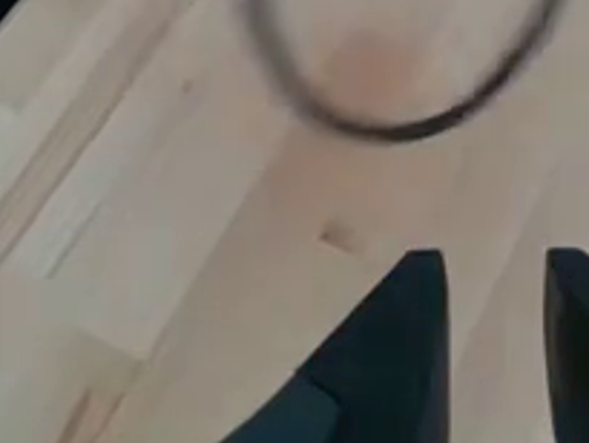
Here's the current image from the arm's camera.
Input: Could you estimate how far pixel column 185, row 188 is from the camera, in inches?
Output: 20 inches.
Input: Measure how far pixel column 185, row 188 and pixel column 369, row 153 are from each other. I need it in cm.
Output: 10 centimetres.
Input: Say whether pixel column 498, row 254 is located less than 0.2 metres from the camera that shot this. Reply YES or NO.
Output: NO.
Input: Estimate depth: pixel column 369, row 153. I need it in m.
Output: 0.52 metres.
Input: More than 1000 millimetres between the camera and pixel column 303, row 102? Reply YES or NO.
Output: NO.
